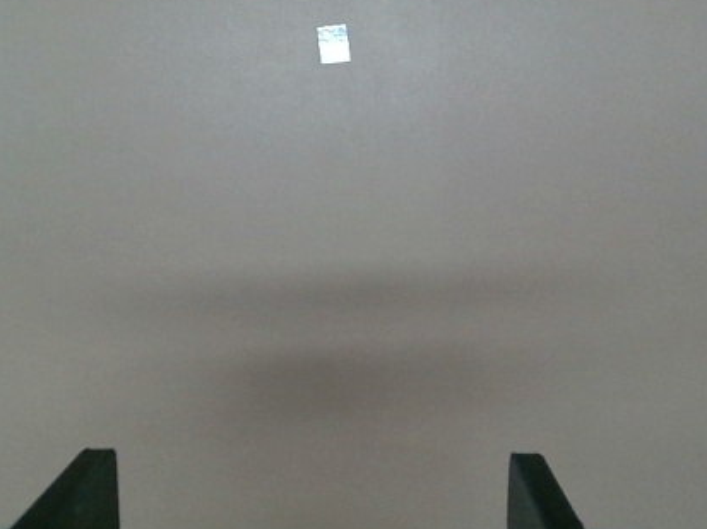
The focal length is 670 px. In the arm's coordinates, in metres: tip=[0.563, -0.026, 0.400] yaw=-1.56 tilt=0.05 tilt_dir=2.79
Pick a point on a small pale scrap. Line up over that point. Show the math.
Small pale scrap: at (336, 35)
Where the gripper would land: (354, 223)
Gap right in the picture ≈ -0.012 m
Gap up in the picture ≈ 0.158 m
Picture right, in the arm's axes = (cos(yaw), sin(yaw)) = (cos(-1.56), sin(-1.56)) = (0.011, -1.000)
Picture up, in the arm's axes = (-sin(yaw), cos(yaw)) = (1.000, 0.011)
Move = gap right * picture right + gap up * picture up = -0.012 * (0.011, -1.000) + 0.158 * (1.000, 0.011) = (0.158, 0.014) m
Goal = tip + move = (0.563, -0.026) + (0.158, 0.014) = (0.721, -0.012) m
Length of the move = sqrt(0.158^2 + 0.014^2) = 0.159 m
Already lined up (within 0.02 m)? 0.159 >= 0.02, so no
